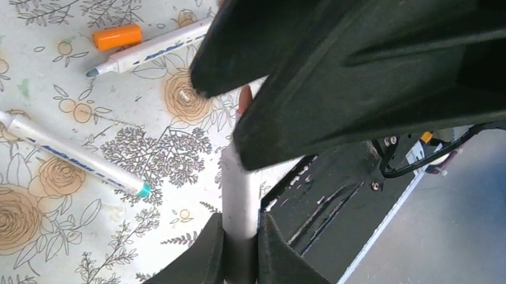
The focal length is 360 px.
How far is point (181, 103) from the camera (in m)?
0.271
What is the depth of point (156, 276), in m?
0.084
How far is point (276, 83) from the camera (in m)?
0.082
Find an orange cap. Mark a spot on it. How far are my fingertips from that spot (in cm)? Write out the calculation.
Where the fingertips would meet: at (241, 221), depth ~ 14.9 cm
Orange cap: at (123, 35), depth ~ 23.7 cm
Forward = object depth - fingertip depth = 23.7 - 14.9 = 8.8 cm
Right of the fingertips ~ -8.1 cm
Down from the fingertips ~ -11.3 cm
Distance = sqrt(forward**2 + right**2 + down**2) = sqrt(8.8**2 + (-8.1)**2 + (-11.3)**2) = 16.5 cm
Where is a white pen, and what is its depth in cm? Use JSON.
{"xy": [21, 126], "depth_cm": 20.6}
